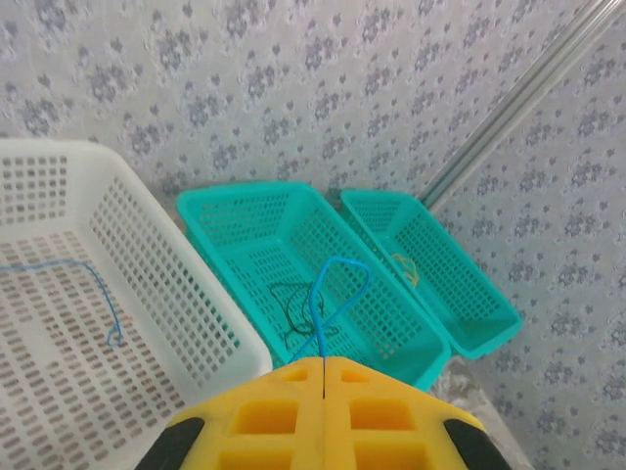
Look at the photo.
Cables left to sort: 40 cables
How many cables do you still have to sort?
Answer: 40 cables
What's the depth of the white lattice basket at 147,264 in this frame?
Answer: Around 42.9 centimetres.
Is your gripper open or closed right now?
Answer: Closed
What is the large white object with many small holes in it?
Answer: A plastic basket
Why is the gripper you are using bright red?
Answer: The gripper is actually yellow, not red.
